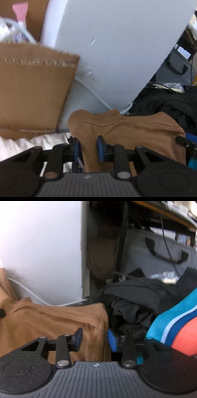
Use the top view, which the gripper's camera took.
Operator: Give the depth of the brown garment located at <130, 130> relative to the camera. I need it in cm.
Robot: 21 cm
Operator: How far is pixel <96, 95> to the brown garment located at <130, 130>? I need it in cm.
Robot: 11 cm
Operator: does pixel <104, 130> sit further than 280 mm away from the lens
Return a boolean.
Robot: False
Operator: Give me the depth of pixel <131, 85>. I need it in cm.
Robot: 30 cm
